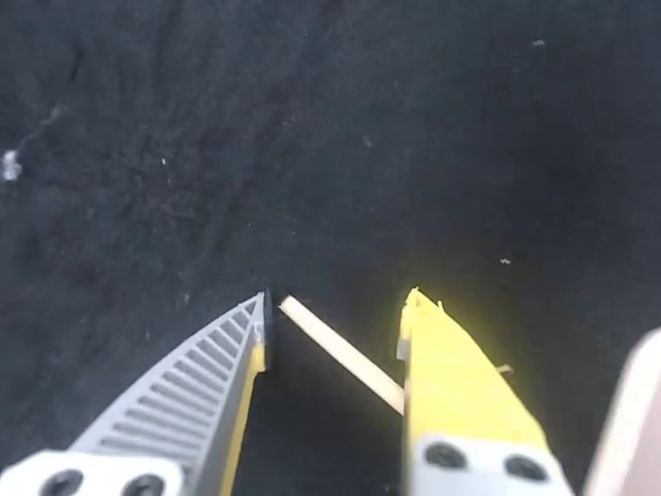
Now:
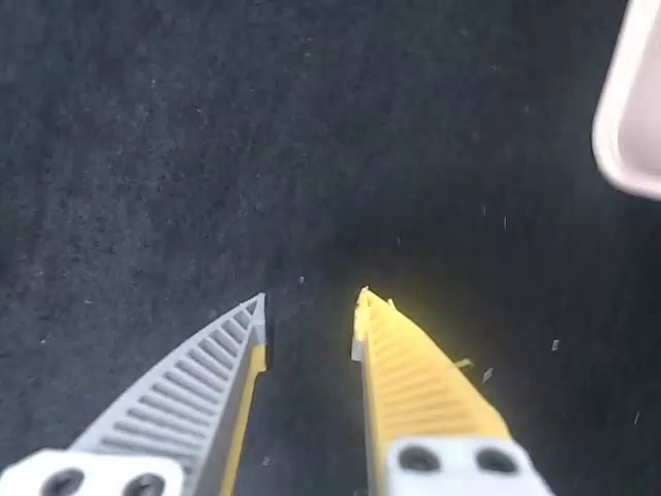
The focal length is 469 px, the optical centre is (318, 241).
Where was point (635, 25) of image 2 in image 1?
[637, 375]
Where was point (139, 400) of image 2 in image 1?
on the gripper
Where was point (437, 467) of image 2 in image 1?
on the gripper
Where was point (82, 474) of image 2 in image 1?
on the gripper
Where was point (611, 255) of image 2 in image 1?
out of view
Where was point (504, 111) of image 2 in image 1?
hidden
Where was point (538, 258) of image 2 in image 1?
out of view
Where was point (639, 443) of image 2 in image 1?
out of view
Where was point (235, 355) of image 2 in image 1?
on the gripper
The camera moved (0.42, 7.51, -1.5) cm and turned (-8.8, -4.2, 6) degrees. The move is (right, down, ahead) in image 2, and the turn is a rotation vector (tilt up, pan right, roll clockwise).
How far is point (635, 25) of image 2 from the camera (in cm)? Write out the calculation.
Same point in image 1: (637, 375)
Lens distortion: small
Corrected for the turn = (637, 375) rotated by (8.8, 4.2, -6) degrees = (689, 269)
Shift in y = 269 - 25 = 244 px
Pixels from centre = 269 - 241 = 28 px
Depth = (focal length × move down - pixels from centre × move ahead) / shift = (469 × 7.51 - 28 × (-1.5)) / 244 = (3522.19 - (-42)) / 244 = 3564.19 / 244 = 14.6 cm
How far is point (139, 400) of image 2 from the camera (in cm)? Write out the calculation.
Same point in image 1: it moves with the camera, so can't triangulate
Depth ≈ 8.8 cm
